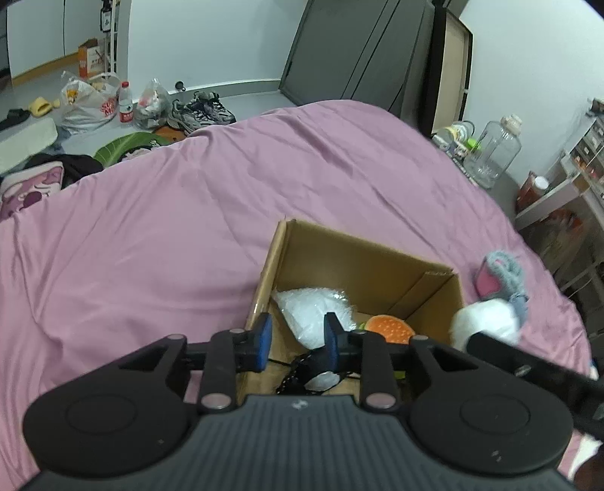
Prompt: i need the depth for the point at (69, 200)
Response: approx. 10.0 in

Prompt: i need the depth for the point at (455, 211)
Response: approx. 17.5 in

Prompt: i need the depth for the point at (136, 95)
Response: approx. 37.3 in

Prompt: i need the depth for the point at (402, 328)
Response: approx. 9.3 in

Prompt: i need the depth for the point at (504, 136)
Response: approx. 21.6 in

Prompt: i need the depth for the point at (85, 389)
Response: approx. 2.0 in

